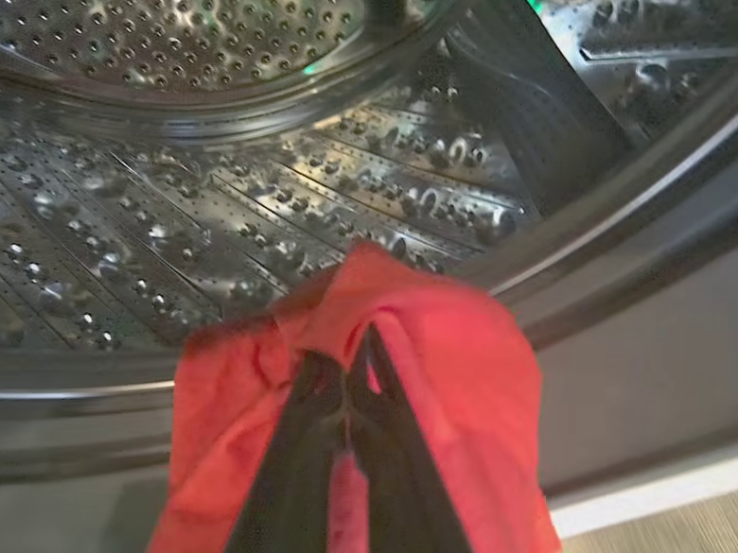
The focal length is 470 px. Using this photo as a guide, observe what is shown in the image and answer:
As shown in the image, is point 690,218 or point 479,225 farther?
point 479,225

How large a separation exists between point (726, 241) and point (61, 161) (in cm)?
39.8

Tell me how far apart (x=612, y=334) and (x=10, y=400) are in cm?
22.1

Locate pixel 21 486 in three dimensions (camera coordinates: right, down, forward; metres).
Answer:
(-0.122, 0.074, 0.157)

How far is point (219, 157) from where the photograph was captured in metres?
0.389

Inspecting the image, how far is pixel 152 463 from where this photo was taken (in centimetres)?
18.1

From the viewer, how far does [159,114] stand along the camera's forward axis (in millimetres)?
391

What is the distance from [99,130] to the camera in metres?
0.371

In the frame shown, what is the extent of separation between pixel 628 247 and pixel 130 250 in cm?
30.5

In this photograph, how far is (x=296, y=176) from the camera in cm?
37.8

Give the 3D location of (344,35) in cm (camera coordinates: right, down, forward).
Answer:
(-2.0, -19.5, 37.5)

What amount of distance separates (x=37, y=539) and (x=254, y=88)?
1.151ft

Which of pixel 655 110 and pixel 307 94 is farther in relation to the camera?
pixel 307 94

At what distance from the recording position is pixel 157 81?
0.374 m

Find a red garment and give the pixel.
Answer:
(449, 349)

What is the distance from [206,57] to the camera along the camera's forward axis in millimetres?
369

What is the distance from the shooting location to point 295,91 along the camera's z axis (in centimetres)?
40.3

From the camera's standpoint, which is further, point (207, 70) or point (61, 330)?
point (207, 70)
